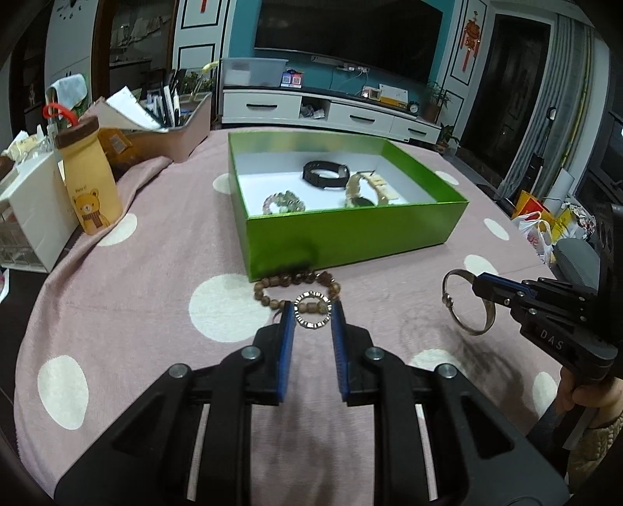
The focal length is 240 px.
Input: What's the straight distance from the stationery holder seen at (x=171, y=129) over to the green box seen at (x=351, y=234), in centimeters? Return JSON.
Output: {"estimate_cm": 34.1}
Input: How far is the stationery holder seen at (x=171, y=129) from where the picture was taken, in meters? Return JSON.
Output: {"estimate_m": 0.315}
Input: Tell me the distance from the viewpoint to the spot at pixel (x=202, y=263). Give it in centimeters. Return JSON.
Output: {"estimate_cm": 21.8}
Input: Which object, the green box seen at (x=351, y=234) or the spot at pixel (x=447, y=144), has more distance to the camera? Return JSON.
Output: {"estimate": "spot at pixel (x=447, y=144)"}
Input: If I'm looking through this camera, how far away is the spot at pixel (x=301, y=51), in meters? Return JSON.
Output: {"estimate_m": 1.482}
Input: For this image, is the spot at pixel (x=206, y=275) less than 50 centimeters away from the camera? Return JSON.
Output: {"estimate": true}
